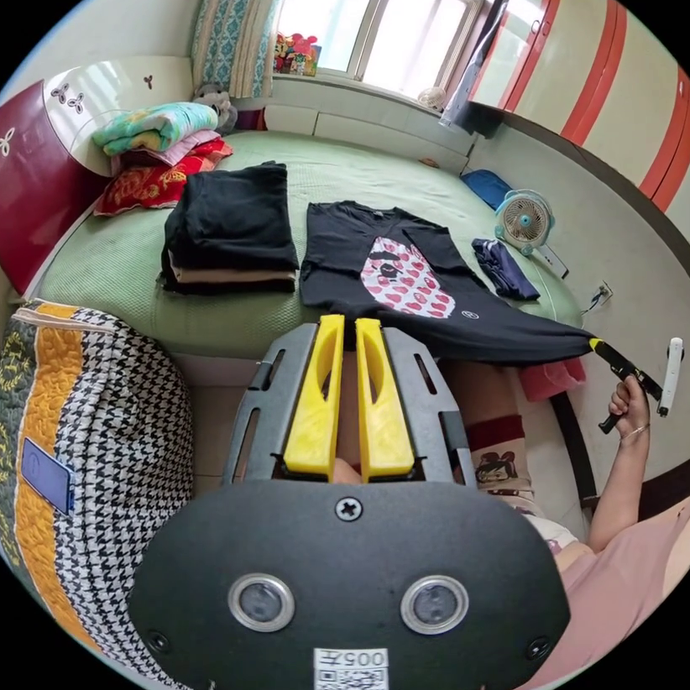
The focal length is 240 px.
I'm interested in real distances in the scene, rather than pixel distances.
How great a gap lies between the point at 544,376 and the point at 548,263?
76.7 cm

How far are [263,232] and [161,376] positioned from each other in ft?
1.688

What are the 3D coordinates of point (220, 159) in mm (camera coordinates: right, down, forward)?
(-647, -922, 869)

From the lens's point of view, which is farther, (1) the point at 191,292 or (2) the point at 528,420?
(2) the point at 528,420

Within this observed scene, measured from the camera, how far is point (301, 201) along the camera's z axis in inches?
32.43

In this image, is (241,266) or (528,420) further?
(528,420)

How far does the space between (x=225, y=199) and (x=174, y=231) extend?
176 millimetres

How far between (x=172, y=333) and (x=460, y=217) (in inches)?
56.58

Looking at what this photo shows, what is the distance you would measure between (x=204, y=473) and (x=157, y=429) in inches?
13.69

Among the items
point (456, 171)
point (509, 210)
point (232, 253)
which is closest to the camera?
point (232, 253)

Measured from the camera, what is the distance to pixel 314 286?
623mm

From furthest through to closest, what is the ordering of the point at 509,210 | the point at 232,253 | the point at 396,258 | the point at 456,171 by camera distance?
the point at 456,171 > the point at 509,210 > the point at 396,258 > the point at 232,253

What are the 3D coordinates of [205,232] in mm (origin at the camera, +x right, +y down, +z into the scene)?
(-313, -244, 435)

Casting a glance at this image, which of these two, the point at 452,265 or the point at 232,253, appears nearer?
the point at 232,253

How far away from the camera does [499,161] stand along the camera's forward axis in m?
1.452

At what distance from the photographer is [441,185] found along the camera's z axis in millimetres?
1449

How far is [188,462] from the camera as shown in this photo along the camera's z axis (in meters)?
0.707

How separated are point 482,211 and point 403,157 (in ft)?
3.267

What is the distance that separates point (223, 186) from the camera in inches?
20.49

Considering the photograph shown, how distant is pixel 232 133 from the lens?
1.290 meters

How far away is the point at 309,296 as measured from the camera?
0.603 metres

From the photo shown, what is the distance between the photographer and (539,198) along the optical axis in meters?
0.902

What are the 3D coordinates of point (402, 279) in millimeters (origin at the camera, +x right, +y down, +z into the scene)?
(178, -201, 703)
